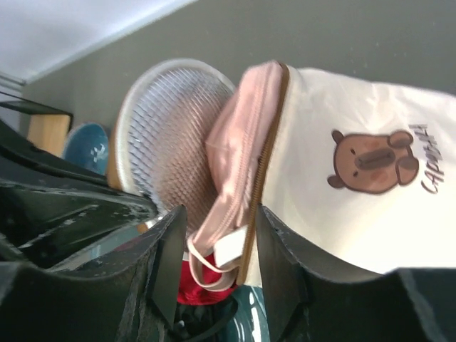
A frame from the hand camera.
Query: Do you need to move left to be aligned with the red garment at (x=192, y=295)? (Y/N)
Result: Y.
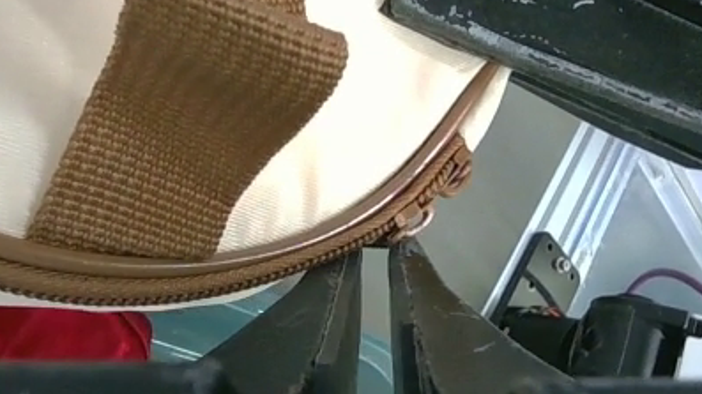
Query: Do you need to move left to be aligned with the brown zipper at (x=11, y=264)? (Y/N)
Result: Y.
